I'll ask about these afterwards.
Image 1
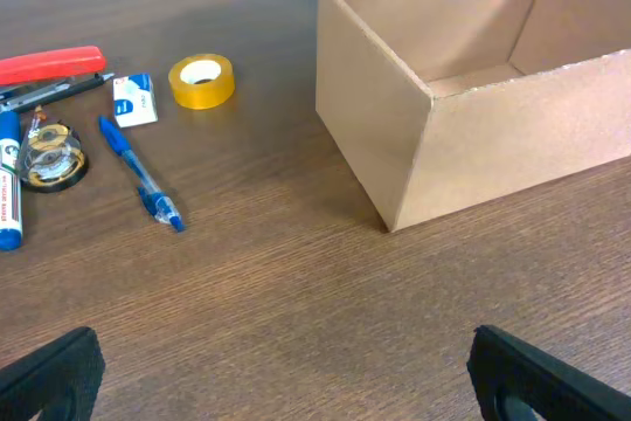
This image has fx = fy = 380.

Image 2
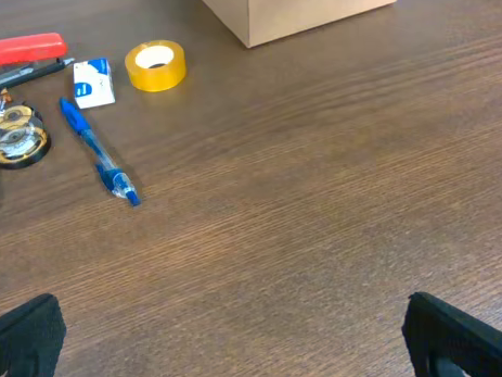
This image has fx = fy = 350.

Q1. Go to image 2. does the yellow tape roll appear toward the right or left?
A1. left

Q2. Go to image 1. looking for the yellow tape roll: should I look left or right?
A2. left

